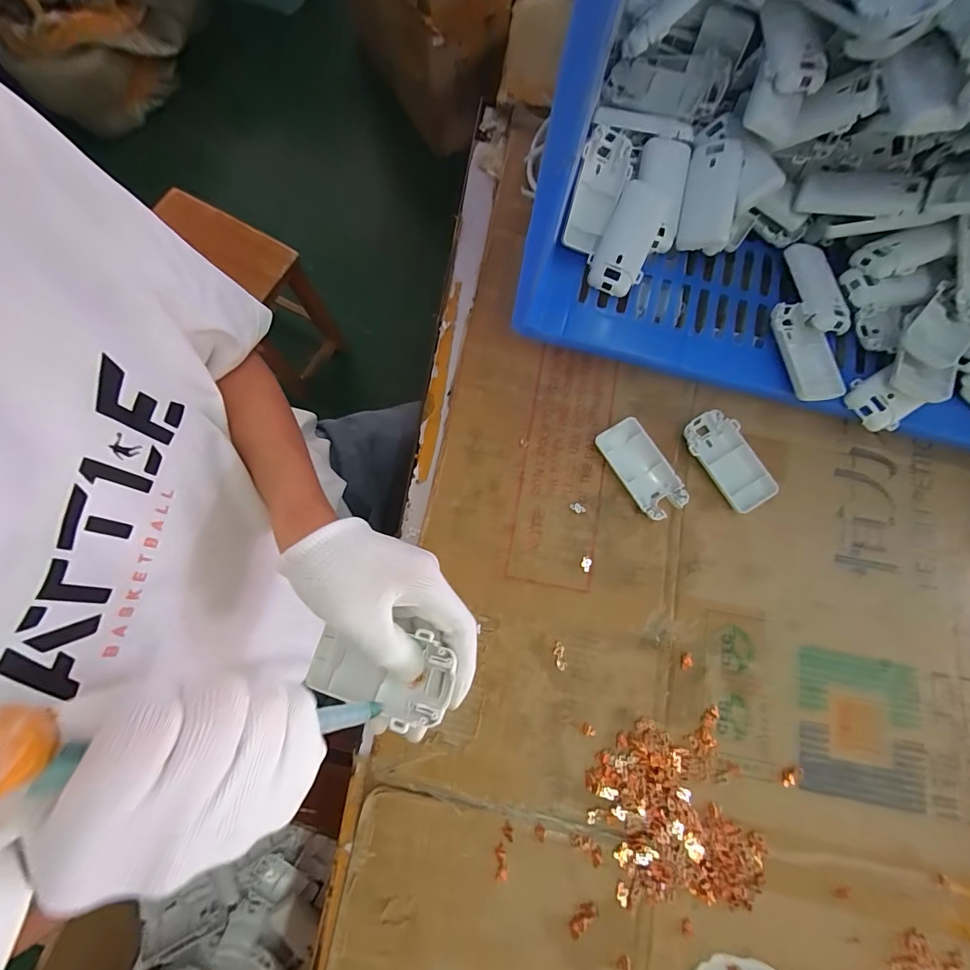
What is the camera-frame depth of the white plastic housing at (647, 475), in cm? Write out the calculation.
Edges: (619, 421), (681, 508)
Physical size across the line of sight ≈ 10.2 cm
Size in pixels = √((681 - 619)² + (508 - 421)²) = 107 px
Focal length ≈ 420 px
Distance = focal length × physical size / size in pixels = 420 × 10.2 / 107 = 40.0 cm
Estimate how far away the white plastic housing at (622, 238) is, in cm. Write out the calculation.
Edges: (653, 186), (603, 293)
Physical size across the line of sight ≈ 11.2 cm
Size in pixels = √((653 - 603)² + (293 - 186)²) = 118 px
Distance = focal length × physical size / size in pixels = 420 × 11.2 / 118 = 39.9 cm
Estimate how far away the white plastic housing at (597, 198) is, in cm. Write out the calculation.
Edges: (618, 130), (577, 252)
Physical size across the line of sight ≈ 11.8 cm
Size in pixels = √((618 - 577)² + (252 - 130)²) = 129 px
Distance = focal length × physical size / size in pixels = 420 × 11.8 / 129 = 38.4 cm
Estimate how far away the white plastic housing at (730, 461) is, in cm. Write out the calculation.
Edges: (699, 415), (758, 507)
Physical size across the line of sight ≈ 10.4 cm
Size in pixels = √((758 - 699)² + (507 - 415)²) = 109 px
Distance = focal length × physical size / size in pixels = 420 × 10.4 / 109 = 40.1 cm
